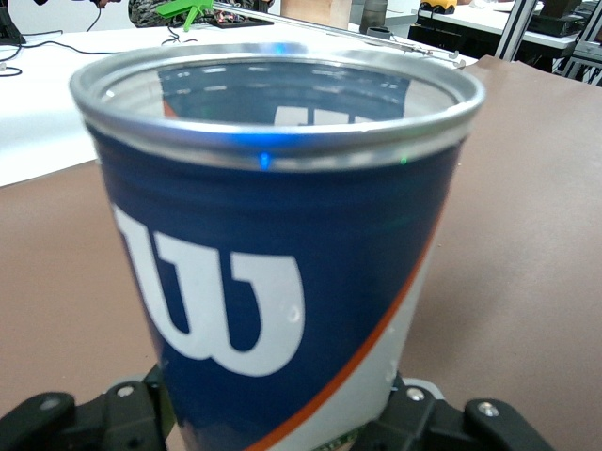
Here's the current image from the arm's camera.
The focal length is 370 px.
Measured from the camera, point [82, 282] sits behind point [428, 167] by 0.22 m.
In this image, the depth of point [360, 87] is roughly 0.12 m.
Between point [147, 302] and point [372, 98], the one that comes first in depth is point [147, 302].
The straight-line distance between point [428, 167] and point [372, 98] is 0.06 m.
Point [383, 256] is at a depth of 0.07 m.
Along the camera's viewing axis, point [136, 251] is 0.08 m out.
